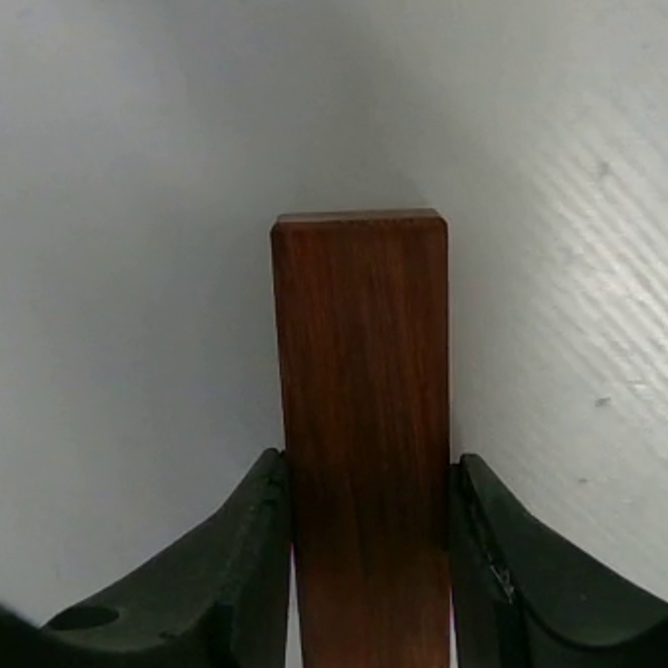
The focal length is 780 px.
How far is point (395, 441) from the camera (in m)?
0.134
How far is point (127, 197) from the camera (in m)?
0.146
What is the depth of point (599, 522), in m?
0.154
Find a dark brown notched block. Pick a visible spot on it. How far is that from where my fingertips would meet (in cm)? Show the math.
Where the fingertips would meet: at (371, 469), depth ≈ 14.9 cm
Dark brown notched block: at (361, 280), depth ≈ 12.6 cm
Forward = object depth - fingertip depth = 12.6 - 14.9 = -2.3 cm
Right of the fingertips ≈ -0.1 cm
Down from the fingertips ≈ -3.4 cm
Straight-line distance = sqrt(forward^2 + right^2 + down^2) = sqrt((-2.3)^2 + (-0.1)^2 + (-3.4)^2) = 4.1 cm
